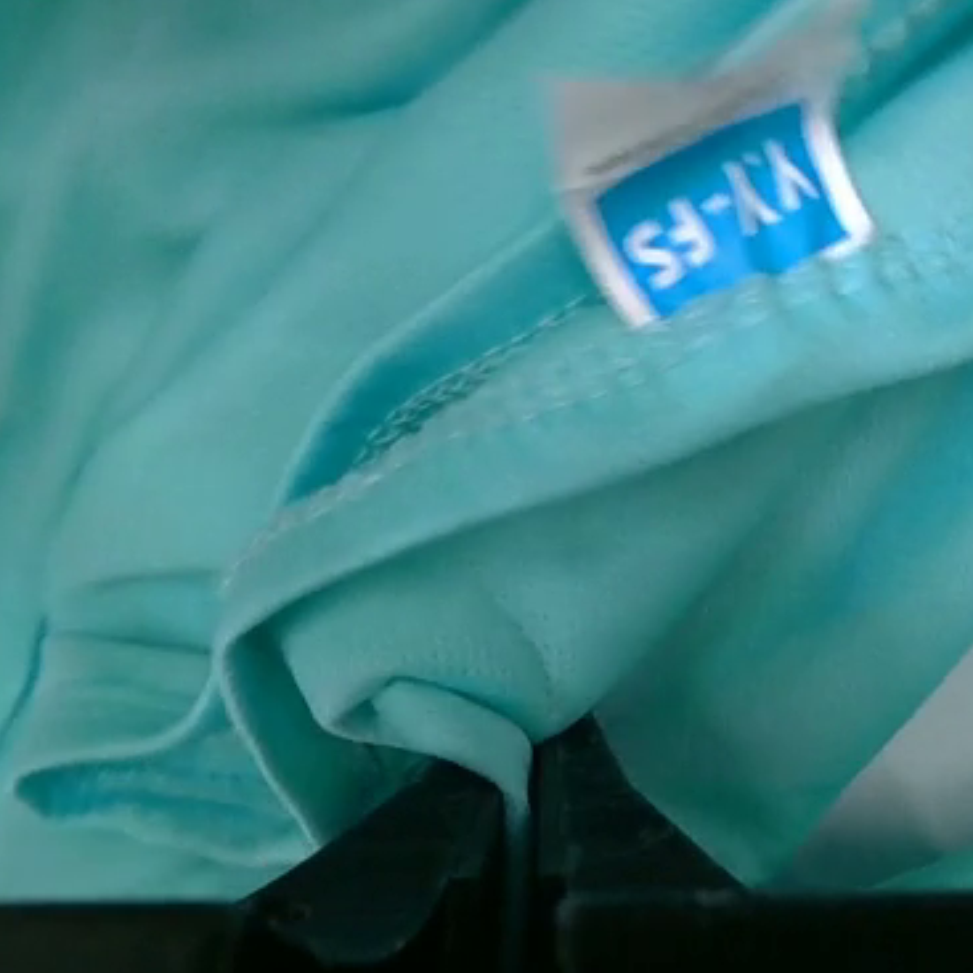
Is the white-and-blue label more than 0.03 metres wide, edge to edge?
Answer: no
